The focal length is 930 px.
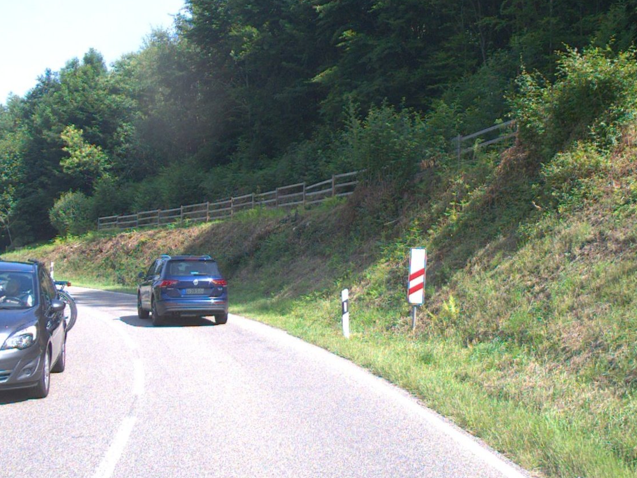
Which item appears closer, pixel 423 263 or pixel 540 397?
pixel 540 397

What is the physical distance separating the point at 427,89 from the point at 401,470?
35.6m

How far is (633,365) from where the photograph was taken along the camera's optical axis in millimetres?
8504

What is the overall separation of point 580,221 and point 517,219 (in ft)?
13.3

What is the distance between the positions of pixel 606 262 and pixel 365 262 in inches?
554

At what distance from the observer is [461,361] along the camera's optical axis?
1213 cm

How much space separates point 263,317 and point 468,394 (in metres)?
14.7

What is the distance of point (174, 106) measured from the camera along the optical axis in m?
64.0

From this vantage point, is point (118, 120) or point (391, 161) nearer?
point (391, 161)

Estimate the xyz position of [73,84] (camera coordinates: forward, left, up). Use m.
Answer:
(73.33, 19.22, 11.52)

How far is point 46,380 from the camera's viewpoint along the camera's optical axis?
11542 millimetres

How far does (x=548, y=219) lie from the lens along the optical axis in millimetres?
14779

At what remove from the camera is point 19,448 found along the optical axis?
26.5 feet

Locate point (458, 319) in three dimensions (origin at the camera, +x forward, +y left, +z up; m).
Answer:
(15.07, -2.27, -1.25)

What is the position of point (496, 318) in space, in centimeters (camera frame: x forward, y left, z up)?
(1334, -257, -109)

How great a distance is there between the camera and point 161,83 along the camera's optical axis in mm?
62348

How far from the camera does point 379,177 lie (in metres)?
28.3

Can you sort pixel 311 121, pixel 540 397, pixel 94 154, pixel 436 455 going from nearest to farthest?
pixel 436 455 < pixel 540 397 < pixel 311 121 < pixel 94 154

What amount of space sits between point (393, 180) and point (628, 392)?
19.5 metres

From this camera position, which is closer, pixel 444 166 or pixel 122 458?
pixel 122 458

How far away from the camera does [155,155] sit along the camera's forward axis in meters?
64.5

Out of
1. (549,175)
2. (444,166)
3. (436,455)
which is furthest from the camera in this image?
(444,166)

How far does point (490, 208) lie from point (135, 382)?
380 inches
